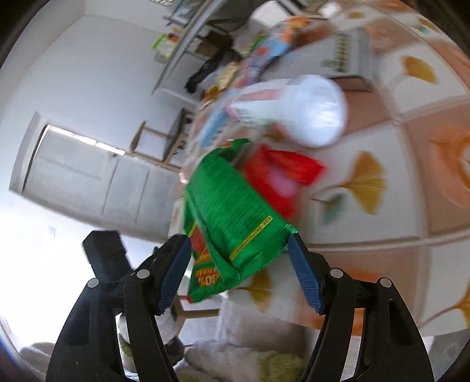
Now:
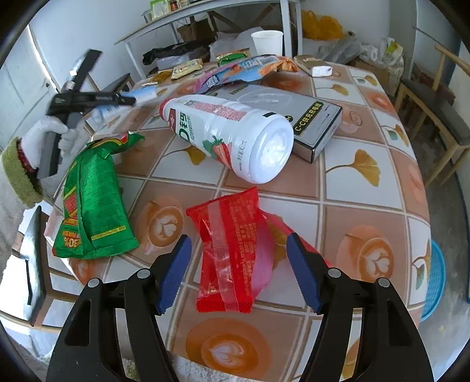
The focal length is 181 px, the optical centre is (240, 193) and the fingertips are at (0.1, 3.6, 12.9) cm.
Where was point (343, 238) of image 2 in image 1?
[431, 147]
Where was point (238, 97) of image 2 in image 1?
[282, 71]
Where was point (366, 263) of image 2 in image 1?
[462, 166]
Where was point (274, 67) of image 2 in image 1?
[292, 30]
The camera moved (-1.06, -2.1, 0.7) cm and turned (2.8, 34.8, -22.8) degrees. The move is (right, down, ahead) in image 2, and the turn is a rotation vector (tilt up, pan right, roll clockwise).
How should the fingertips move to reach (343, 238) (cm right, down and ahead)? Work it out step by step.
In image 1: (431, 147)
Lens distortion: too large to triangulate
Estimated depth ≈ 13.1 cm
Right of the camera ≈ 8.6 cm
Down from the camera ≈ 3.7 cm
Offset = (right, down, depth) − fingertips = (8.6, 3.7, 13.1) − (0.1, 3.6, 12.9) = (8.5, 0.1, 0.2) cm
Would the fingertips close on that exact spot? no
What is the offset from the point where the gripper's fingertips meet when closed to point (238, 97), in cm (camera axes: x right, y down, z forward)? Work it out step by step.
In image 1: (282, 71)
Lens distortion: too large to triangulate
Estimated depth ≈ 22.2 cm
Right of the camera ≈ -0.3 cm
Down from the camera ≈ -13.1 cm
Offset = (right, down, depth) − fingertips = (-0.3, -13.1, 22.2) − (0.1, 3.6, 12.9) = (-0.4, -16.7, 9.3) cm
Would the fingertips close on that exact spot? no
